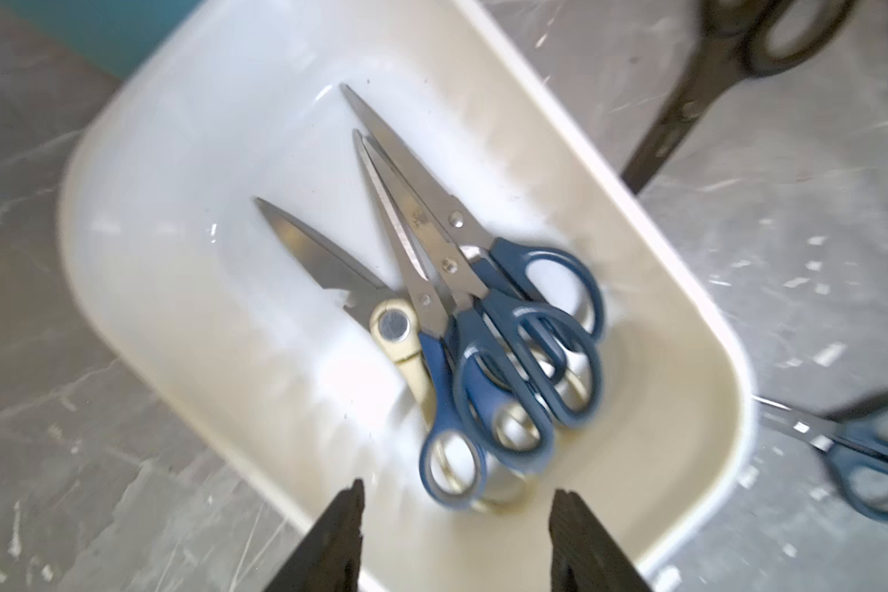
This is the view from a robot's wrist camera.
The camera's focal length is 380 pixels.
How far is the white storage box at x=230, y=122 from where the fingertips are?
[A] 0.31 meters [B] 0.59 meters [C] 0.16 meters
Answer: [C]
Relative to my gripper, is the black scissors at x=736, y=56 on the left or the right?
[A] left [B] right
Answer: [B]
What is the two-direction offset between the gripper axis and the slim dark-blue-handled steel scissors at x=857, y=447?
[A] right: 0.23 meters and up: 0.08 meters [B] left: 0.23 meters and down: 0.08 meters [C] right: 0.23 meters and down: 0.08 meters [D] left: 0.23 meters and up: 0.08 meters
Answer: [C]
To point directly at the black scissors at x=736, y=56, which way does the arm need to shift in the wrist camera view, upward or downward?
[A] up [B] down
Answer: [A]
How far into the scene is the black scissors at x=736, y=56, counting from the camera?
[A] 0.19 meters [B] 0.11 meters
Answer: [A]
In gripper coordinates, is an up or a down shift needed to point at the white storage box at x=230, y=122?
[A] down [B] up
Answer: [B]
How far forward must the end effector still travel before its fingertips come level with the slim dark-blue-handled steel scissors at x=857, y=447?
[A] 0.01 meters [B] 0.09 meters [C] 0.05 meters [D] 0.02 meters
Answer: [B]
